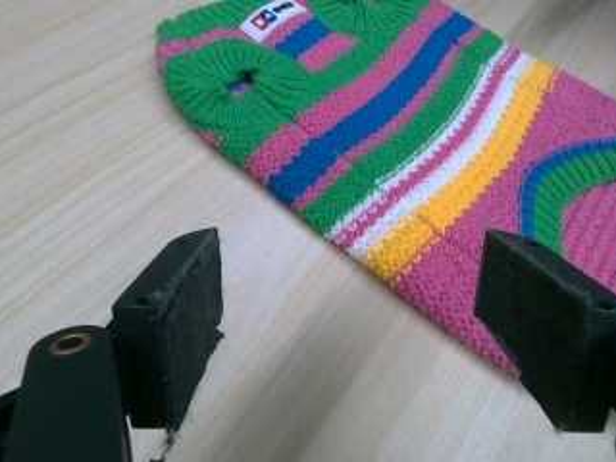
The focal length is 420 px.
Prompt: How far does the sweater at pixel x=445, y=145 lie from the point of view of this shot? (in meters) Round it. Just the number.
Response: 0.19

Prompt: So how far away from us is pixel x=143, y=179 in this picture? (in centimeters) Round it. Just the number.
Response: 17

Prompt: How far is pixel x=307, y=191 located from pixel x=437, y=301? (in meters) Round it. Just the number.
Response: 0.06

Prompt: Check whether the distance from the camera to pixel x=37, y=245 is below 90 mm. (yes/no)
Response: no

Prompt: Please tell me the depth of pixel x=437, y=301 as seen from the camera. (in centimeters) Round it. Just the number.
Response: 15

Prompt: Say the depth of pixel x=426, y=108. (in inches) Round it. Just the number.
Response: 8

